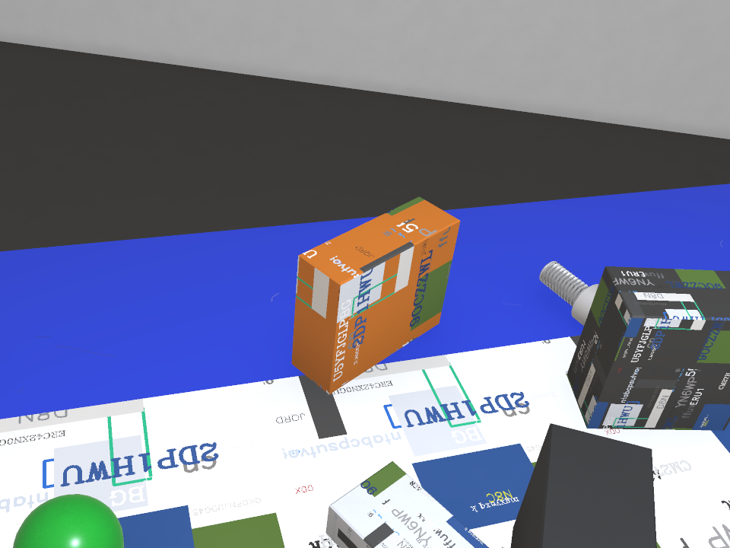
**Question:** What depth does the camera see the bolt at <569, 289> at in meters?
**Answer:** 0.471 meters.

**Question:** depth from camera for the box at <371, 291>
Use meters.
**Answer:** 0.384 meters.

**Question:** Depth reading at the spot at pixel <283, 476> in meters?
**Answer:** 0.362 meters.

